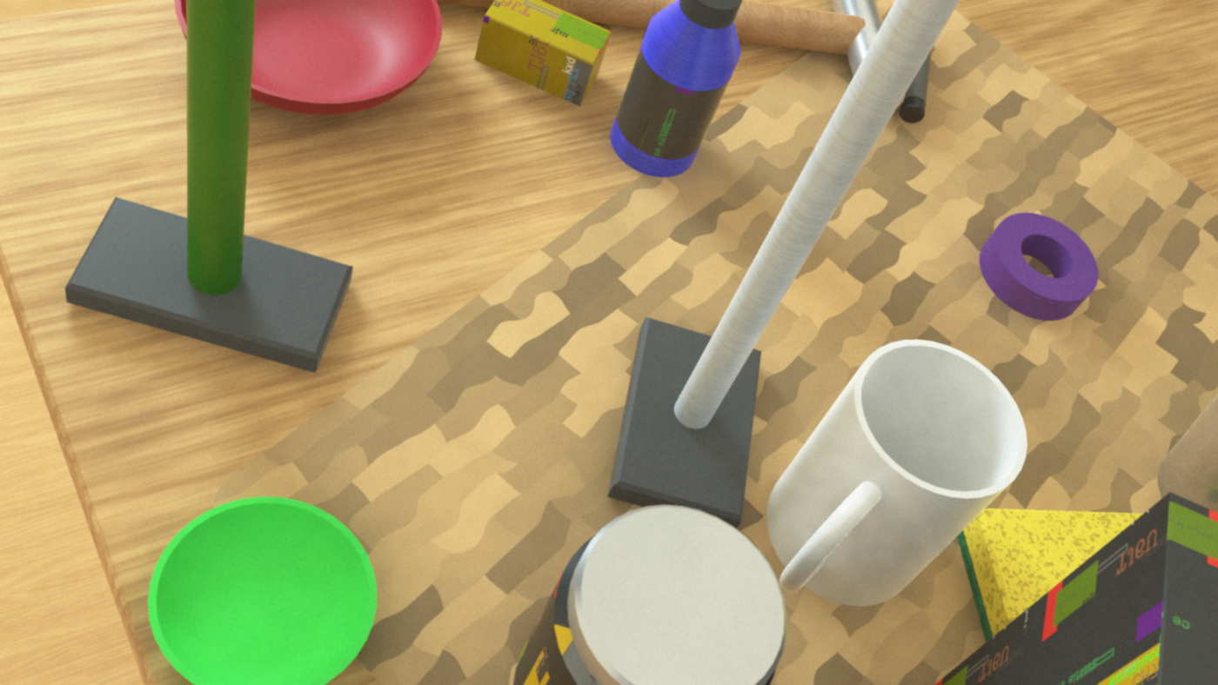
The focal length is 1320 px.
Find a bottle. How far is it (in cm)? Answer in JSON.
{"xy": [676, 86], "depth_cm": 68.5}
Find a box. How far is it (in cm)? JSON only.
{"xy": [543, 47], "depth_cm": 73.2}
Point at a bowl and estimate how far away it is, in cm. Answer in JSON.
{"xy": [337, 51], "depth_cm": 72.7}
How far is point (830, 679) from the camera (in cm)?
58.7
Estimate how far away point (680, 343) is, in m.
0.655
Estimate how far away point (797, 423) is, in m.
0.664
